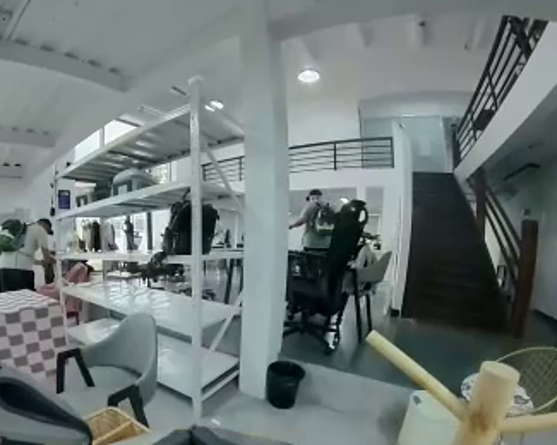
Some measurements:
Query: How far into the scene is the point at (x=388, y=394), counting from the camera?
Result: about 1.43 m
Query: For the point at (x=316, y=409) and the point at (x=38, y=139), whose distance to the camera is larger?
Result: the point at (x=38, y=139)
Query: Is the point at (x=129, y=202) nearer the camera than the point at (x=393, y=403) is? Write 1 for yes and 0 for no.
Result: 0
Query: Can you tell how far the point at (x=197, y=243) is from the camera?
Result: about 1.33 m
